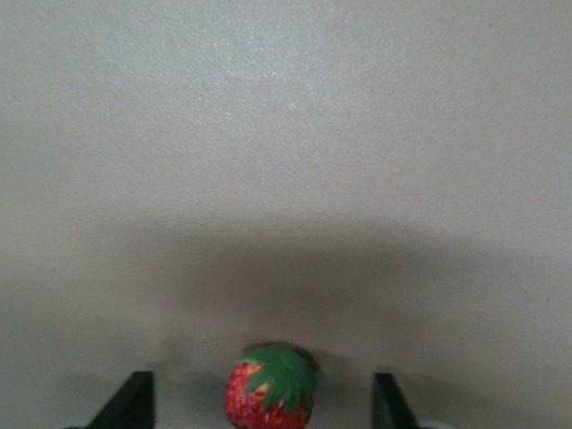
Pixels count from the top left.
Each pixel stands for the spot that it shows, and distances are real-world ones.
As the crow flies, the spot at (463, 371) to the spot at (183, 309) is 4.1 in.
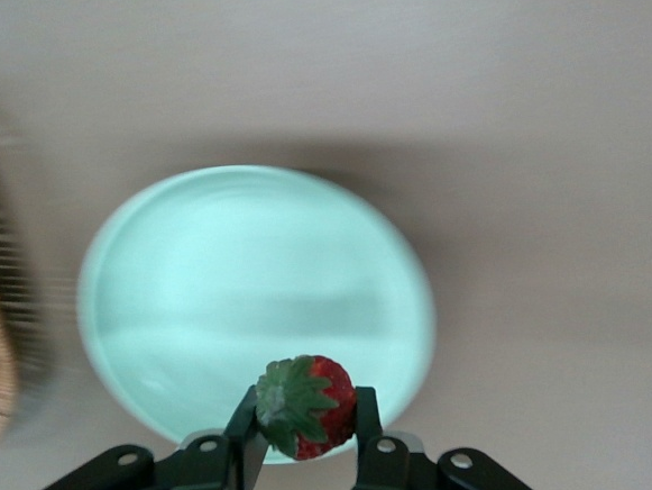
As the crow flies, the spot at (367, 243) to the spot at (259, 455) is 5.0 in.
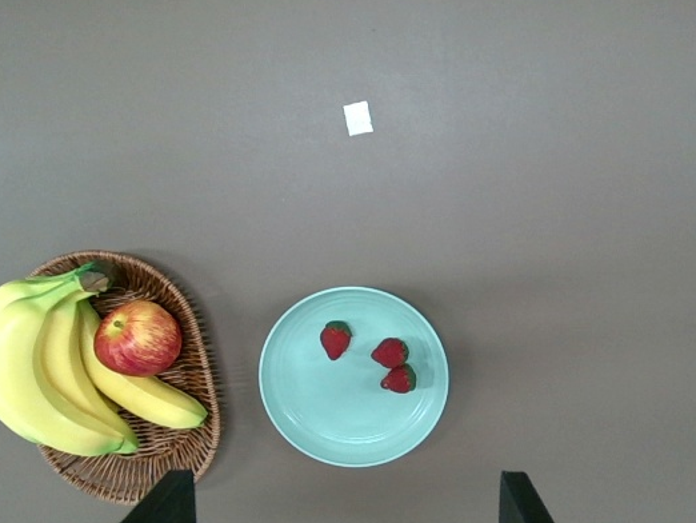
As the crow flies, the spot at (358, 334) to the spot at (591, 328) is 9.7 in.
